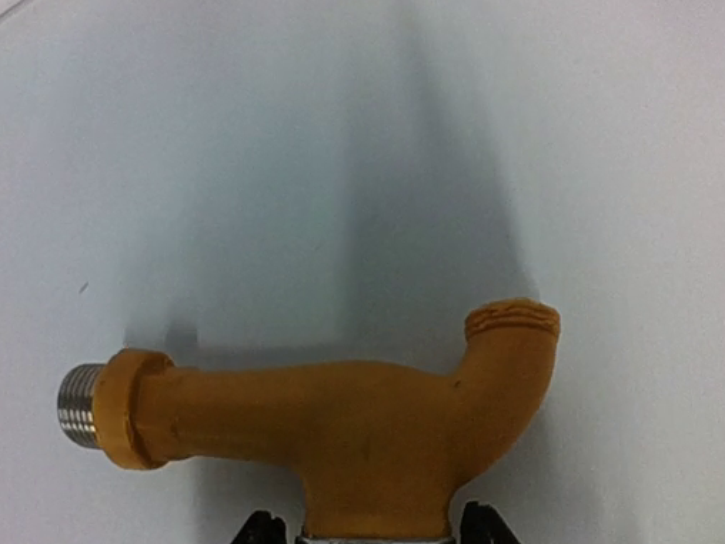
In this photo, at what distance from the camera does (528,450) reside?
4.21 inches

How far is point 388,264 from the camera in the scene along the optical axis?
0.127m

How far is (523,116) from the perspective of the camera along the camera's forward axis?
0.137 metres

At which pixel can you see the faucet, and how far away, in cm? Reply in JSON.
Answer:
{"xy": [351, 421], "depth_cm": 8.3}

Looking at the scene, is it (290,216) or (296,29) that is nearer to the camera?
(290,216)

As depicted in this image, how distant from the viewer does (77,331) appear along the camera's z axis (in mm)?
134

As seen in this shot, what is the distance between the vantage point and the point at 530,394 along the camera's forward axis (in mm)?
90

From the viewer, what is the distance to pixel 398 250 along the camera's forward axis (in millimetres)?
128

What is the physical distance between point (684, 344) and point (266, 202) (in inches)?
4.80

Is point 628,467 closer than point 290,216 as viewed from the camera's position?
Yes

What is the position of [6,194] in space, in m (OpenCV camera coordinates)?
(-0.142, -0.032, 0.159)

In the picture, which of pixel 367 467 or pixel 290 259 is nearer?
pixel 367 467

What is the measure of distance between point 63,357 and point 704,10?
0.264m

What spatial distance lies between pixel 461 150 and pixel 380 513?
0.326 ft

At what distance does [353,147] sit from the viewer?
141 millimetres

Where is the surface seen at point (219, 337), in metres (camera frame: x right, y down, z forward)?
(-0.038, 0.017, 0.127)

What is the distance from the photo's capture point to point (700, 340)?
0.108 metres

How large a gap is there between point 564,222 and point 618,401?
49 millimetres
